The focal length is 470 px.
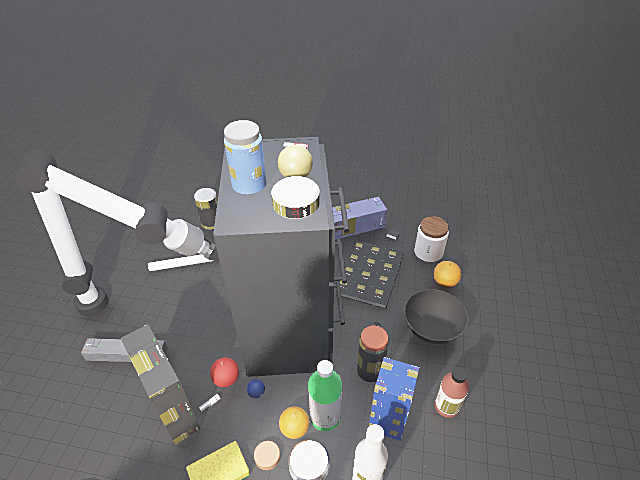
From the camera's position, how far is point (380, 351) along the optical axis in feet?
3.408

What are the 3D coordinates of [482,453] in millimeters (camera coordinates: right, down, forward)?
(347, 456, 1013)

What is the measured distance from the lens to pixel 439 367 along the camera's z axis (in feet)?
3.798

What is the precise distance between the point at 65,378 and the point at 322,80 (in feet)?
5.392

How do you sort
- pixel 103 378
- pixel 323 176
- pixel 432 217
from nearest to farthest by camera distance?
1. pixel 323 176
2. pixel 103 378
3. pixel 432 217

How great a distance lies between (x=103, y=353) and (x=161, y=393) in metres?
0.346

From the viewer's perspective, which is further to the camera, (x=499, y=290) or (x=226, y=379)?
(x=499, y=290)

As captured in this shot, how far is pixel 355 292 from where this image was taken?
130.3cm

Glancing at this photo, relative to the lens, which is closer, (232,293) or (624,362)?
(232,293)

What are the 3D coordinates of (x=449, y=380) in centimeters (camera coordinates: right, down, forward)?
(27.3, 29.7, 100.1)

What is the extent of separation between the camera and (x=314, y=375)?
954 mm

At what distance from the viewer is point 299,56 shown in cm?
239.9

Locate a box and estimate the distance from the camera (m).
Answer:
[161, 383], 0.895 m

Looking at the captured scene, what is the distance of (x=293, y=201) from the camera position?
81.4 centimetres

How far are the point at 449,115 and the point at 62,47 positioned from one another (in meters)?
2.030

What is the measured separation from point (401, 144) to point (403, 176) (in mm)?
203

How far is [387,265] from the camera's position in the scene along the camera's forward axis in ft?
4.502

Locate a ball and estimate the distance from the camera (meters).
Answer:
[295,161], 0.864 meters

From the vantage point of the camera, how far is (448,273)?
1289 millimetres
